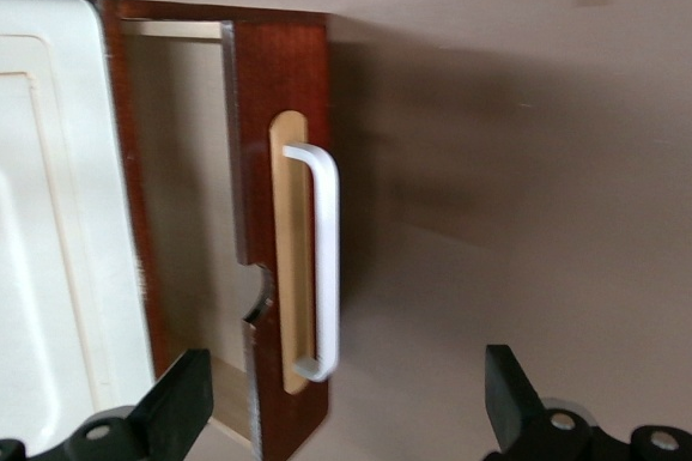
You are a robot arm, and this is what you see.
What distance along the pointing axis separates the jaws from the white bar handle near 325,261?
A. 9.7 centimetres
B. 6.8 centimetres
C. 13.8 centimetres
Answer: C. 13.8 centimetres
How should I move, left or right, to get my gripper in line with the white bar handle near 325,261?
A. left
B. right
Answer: A. left
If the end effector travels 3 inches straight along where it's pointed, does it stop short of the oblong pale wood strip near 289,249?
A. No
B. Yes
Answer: B. Yes
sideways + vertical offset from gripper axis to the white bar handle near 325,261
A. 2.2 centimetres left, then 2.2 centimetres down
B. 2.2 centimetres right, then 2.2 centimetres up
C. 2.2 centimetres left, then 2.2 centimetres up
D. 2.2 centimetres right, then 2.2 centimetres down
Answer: A. 2.2 centimetres left, then 2.2 centimetres down
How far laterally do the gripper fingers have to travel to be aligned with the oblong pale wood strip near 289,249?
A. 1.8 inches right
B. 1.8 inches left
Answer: B. 1.8 inches left
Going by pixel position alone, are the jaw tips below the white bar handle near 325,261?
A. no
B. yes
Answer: B. yes
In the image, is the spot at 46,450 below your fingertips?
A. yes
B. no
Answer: A. yes
